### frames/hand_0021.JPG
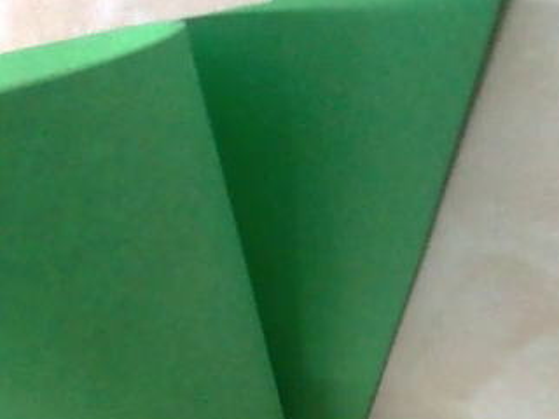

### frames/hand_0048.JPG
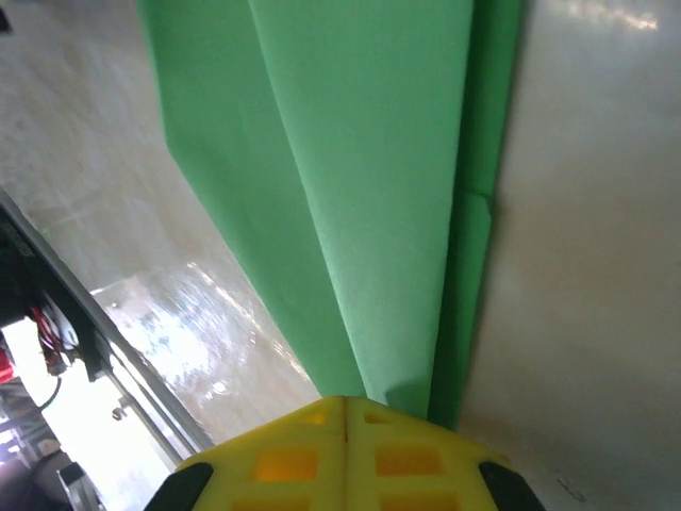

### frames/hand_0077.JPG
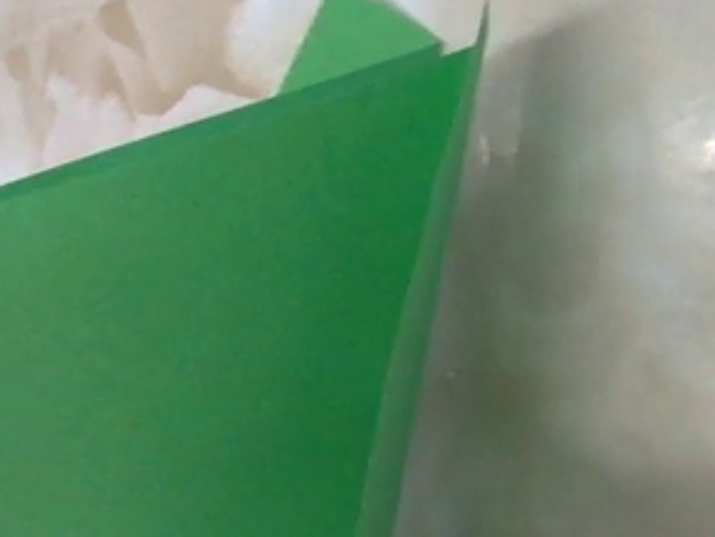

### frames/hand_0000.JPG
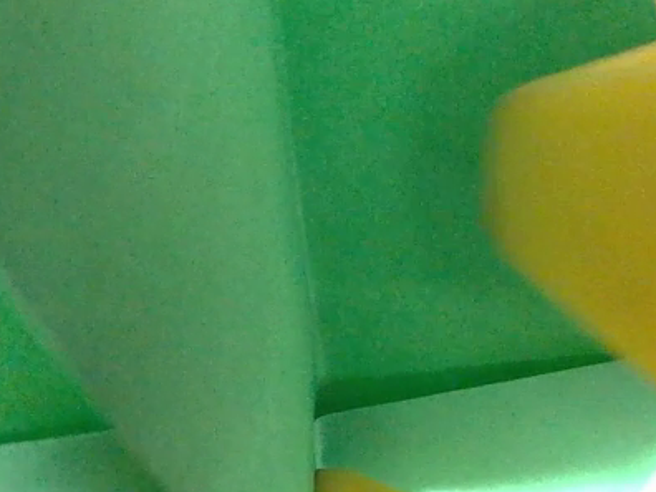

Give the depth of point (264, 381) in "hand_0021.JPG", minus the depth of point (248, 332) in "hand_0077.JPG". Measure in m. -0.045 m
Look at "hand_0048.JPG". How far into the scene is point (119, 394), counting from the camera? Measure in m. 0.282 m
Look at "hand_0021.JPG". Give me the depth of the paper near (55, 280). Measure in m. 0.053 m
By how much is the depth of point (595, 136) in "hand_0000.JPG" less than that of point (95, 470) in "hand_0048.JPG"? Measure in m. 0.466 m
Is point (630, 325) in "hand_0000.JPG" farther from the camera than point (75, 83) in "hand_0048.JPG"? no
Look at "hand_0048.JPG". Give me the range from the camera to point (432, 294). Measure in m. 0.068 m
